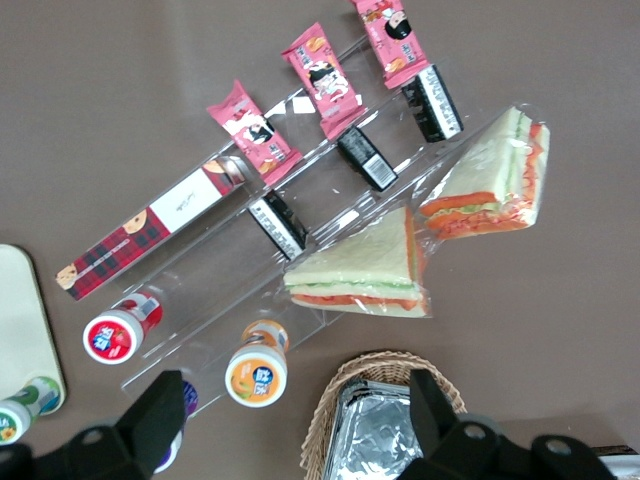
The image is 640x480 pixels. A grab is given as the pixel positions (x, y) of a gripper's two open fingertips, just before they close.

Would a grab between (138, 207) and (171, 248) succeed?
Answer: Yes

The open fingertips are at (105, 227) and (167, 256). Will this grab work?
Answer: Yes

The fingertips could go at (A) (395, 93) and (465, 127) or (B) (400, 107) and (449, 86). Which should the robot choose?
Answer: B

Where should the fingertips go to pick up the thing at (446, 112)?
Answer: [[402, 121], [455, 92]]

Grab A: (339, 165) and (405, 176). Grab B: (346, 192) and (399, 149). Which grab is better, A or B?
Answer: B

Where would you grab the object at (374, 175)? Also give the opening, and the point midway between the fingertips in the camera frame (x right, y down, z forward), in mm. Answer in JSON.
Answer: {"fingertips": [[346, 177], [381, 144]], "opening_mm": 53, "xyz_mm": [44, -89, 430]}

